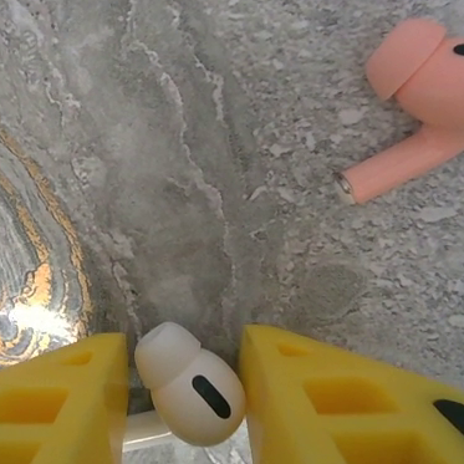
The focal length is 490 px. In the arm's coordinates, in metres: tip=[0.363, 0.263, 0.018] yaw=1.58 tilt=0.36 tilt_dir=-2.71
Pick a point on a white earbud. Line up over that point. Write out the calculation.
White earbud: at (200, 402)
Spot straight below the gripper: (185, 352)
Error right in the image: about 0.004 m
Error up in the image: about -0.004 m
Image right, in the arm's axes = (cos(yaw), sin(yaw)) = (cos(1.58), sin(1.58)) = (-0.009, 1.000)
Image up, in the arm's axes = (-sin(yaw), cos(yaw)) = (-1.000, -0.009)
Move = error right * image right + error up * image up = 0.004 * (-0.009, 1.000) + (-0.004) * (-1.000, -0.009) = (0.004, 0.004) m
Goal = tip + move = (0.363, 0.263) + (0.004, 0.004) = (0.367, 0.267) m
Distance to move = sqrt(0.004^2 + 0.004^2) = 0.006 m
Already lined up (within 0.02 m)? 0.006 < 0.02, so yes
